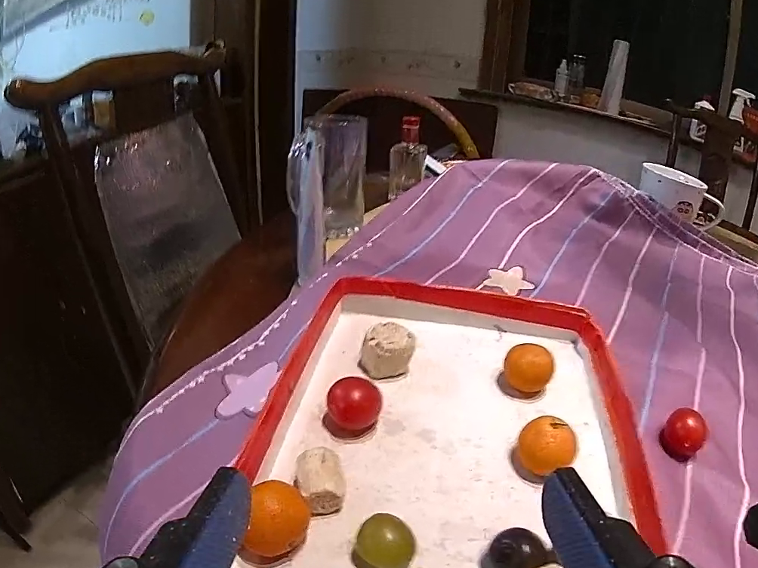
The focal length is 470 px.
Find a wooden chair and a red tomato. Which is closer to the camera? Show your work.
Wooden chair: pixel (134, 158), depth ≈ 49.4 cm
Red tomato: pixel (353, 401), depth ≈ 25.6 cm
Depths: 25.6 < 49.4
Closer to the camera: red tomato
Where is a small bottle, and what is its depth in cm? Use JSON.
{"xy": [407, 152], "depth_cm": 66.3}
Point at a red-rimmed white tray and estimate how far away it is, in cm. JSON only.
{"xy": [617, 390], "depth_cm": 27.2}
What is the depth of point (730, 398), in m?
0.305
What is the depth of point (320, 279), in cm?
41.9
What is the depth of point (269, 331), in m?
0.380
